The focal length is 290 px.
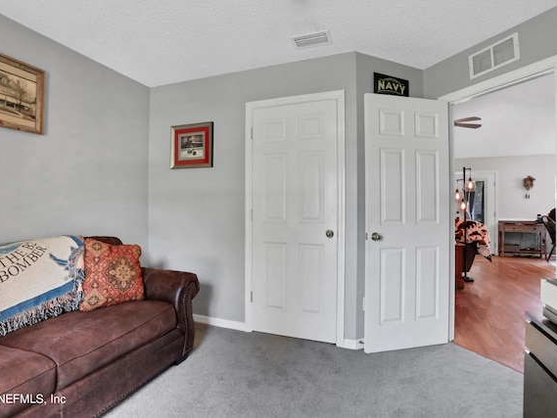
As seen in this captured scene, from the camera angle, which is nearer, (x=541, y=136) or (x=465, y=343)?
(x=465, y=343)

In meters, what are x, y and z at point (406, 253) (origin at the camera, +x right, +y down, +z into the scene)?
(1.05, 0.36, 2.43)

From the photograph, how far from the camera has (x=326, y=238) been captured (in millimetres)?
2496

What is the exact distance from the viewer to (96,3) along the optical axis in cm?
185

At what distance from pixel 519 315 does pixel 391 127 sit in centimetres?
251

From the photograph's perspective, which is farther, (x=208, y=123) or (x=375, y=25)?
(x=208, y=123)

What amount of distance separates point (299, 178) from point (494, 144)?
20.1ft

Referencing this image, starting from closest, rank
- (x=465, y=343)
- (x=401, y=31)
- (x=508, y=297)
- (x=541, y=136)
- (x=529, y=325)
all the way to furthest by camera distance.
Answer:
(x=529, y=325), (x=401, y=31), (x=465, y=343), (x=508, y=297), (x=541, y=136)

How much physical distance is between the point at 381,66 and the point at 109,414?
3.12 m

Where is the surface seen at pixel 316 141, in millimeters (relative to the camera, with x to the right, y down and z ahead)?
(325, -580, 2517)

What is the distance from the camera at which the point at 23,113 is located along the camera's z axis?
6.66ft

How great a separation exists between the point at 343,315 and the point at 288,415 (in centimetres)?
99

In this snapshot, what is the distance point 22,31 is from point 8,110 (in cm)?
60

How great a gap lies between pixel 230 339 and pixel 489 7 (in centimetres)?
306

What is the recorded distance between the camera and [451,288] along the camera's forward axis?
2.57 m

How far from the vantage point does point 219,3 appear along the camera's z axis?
6.07ft

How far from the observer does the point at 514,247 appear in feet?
22.8

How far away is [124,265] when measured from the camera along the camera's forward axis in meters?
2.06

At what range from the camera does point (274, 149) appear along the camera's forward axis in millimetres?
2627

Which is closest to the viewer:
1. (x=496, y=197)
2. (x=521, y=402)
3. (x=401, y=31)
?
(x=521, y=402)

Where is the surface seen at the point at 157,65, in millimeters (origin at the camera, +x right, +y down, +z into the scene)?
(-1118, -1322, 2651)

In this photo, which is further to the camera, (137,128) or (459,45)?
(137,128)

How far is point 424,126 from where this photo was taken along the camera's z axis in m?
2.49
